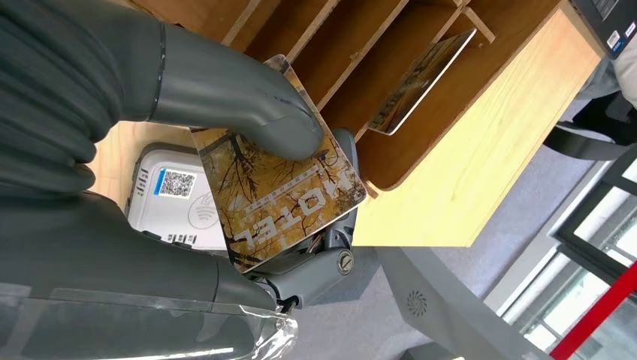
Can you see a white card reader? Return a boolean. true
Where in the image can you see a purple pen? I don't see the purple pen anywhere in the frame.
